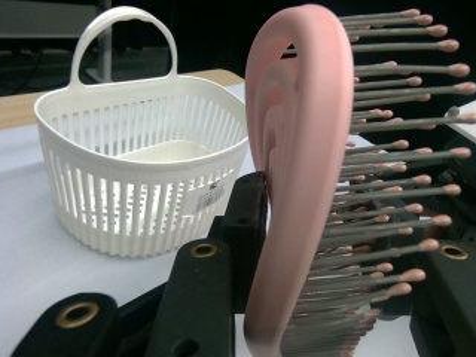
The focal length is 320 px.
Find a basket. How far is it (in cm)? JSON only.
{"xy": [145, 145], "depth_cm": 31.8}
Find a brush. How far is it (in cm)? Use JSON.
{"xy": [317, 100], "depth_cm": 5.1}
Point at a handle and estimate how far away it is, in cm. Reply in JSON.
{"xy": [118, 14], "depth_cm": 22.5}
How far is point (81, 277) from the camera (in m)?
0.232
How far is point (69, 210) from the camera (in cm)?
22.8
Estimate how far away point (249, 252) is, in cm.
7.6
